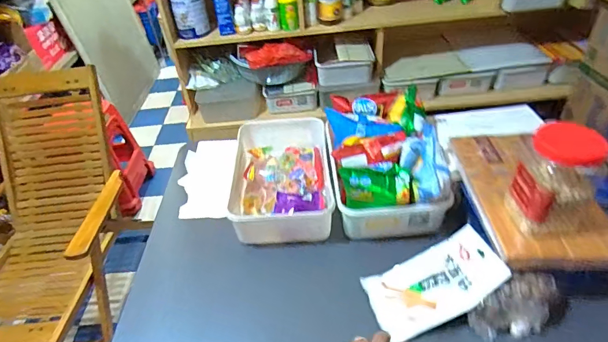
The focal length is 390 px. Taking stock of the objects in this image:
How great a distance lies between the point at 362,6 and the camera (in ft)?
5.026

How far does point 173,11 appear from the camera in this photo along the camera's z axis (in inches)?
54.94

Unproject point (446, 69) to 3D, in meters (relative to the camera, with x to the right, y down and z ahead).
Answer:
(0.563, -0.402, 1.570)

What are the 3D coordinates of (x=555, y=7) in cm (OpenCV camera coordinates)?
(89.6, -58.5, 142.5)

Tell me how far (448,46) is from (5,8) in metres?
2.074

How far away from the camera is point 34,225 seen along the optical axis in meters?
1.533

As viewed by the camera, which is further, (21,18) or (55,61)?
(55,61)

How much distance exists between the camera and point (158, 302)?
0.708 m

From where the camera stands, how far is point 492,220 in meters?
0.717

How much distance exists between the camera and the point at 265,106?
5.345ft

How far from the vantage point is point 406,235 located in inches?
32.35

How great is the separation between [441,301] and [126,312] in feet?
1.828

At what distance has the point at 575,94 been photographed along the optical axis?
61.46 inches

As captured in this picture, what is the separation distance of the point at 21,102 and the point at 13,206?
17.38 inches

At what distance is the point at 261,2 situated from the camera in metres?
1.453

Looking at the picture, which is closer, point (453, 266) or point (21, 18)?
point (453, 266)

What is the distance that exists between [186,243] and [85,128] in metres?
0.977

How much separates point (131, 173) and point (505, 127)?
169.7cm

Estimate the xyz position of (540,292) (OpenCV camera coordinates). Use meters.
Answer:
(0.370, 0.190, 0.639)

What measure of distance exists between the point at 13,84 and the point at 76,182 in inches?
17.90

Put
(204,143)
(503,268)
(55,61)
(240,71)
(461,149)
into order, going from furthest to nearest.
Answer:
1. (55,61)
2. (240,71)
3. (204,143)
4. (461,149)
5. (503,268)

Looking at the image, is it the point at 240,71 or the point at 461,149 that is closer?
the point at 461,149

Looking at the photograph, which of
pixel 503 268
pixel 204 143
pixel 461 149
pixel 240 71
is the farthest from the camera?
pixel 240 71
